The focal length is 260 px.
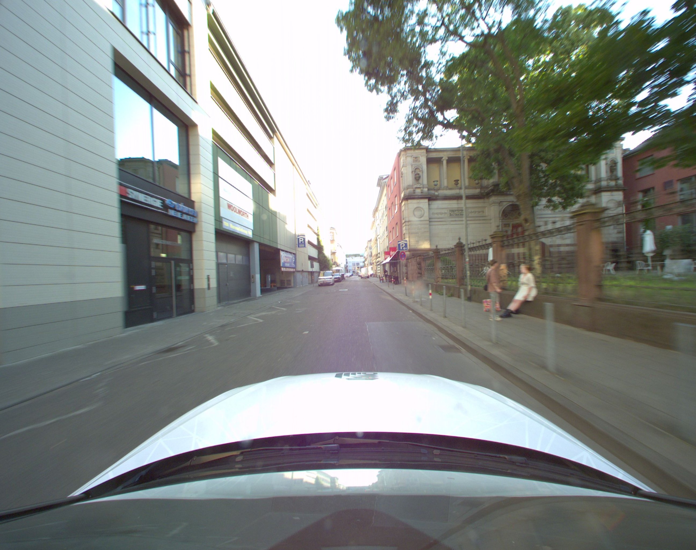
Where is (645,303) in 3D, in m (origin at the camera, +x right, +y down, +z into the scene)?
(5.31, 0.53, 4.72)

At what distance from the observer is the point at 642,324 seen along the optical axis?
4352mm

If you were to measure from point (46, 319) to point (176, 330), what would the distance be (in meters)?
2.73

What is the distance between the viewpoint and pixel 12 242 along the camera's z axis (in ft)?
17.1

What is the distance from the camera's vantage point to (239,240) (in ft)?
56.5

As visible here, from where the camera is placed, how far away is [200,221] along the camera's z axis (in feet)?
38.4

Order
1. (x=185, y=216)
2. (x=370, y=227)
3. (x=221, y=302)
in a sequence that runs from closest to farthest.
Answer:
(x=185, y=216) < (x=221, y=302) < (x=370, y=227)

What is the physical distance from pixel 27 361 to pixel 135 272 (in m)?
3.90

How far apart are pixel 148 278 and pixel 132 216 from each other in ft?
6.98

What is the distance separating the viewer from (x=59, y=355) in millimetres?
5649

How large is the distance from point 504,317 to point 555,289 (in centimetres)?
134

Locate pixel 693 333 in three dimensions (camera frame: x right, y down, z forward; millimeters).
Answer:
(4835, 841, 3697)

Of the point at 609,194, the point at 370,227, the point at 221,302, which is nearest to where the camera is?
the point at 221,302

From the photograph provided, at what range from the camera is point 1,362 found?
509cm

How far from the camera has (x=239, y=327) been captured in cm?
810

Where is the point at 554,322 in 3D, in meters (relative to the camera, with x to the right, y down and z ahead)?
(4.67, 1.12, 6.03)

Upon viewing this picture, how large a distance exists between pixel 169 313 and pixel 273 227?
12.4 meters

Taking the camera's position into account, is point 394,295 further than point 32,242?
Yes

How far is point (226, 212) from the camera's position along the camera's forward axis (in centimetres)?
1450

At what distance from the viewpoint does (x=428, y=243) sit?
24152mm

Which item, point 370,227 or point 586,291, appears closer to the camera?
point 586,291

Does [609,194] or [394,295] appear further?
[609,194]

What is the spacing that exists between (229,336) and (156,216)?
599 cm
